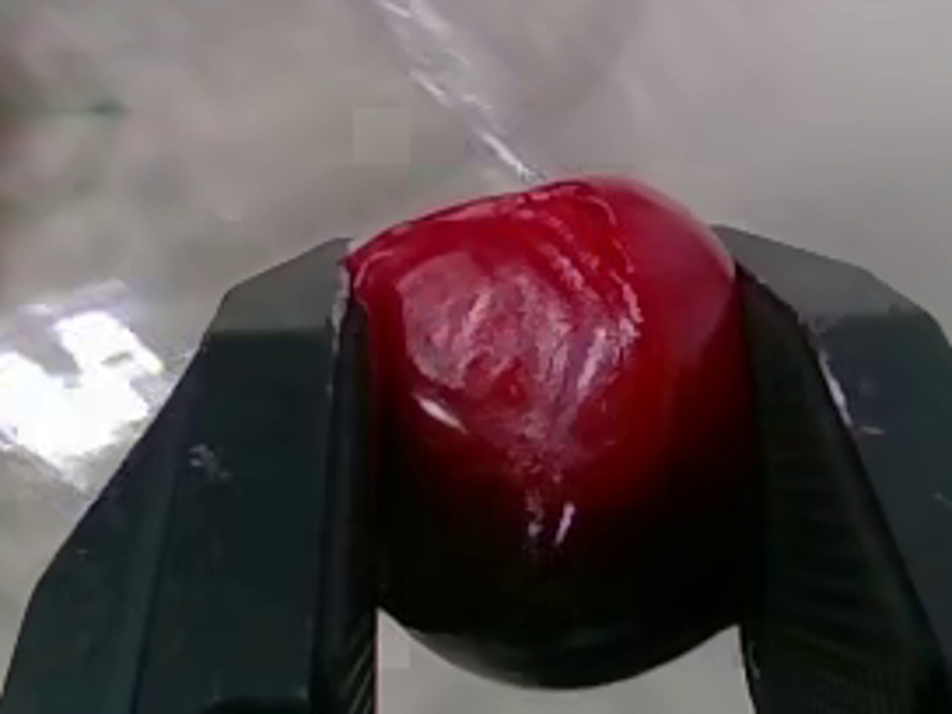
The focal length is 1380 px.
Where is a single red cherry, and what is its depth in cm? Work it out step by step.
Position in the image: (551, 421)
Opposite edges: (537, 186), (583, 684)
Apparent span = sqrt((583 - 537)**2 + (684 - 186)**2) = 500 px
Real span ~ 3.0 cm
Depth = focal length * real span / apparent span = 1380 * 3.0 / 500 = 8.3 cm
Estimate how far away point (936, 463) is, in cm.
6.7
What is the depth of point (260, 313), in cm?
8.3
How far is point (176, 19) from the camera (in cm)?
29.9
